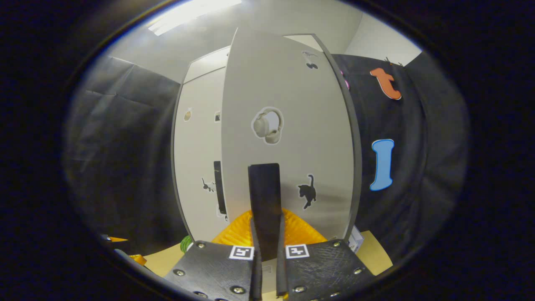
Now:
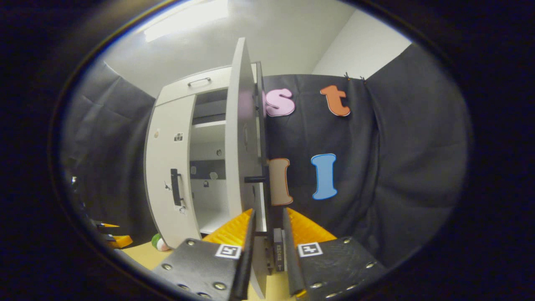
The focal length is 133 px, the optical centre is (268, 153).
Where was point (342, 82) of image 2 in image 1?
[386, 66]
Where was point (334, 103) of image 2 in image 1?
[386, 86]
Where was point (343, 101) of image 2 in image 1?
[393, 85]
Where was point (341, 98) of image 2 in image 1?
[390, 81]
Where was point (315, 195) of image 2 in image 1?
[372, 186]
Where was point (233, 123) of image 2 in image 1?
moved
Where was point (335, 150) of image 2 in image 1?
[393, 136]
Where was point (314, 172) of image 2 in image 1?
[374, 160]
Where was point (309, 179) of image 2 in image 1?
[369, 167]
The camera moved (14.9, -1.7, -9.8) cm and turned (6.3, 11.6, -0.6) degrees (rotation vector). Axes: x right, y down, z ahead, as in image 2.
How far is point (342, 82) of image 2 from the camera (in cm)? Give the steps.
Same point in image 1: (386, 66)
Lens distortion: too large to triangulate
Estimated depth ≈ 68.0 cm
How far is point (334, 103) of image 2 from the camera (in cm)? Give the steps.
Same point in image 1: (386, 86)
Lens distortion: too large to triangulate
Estimated depth ≈ 66.6 cm
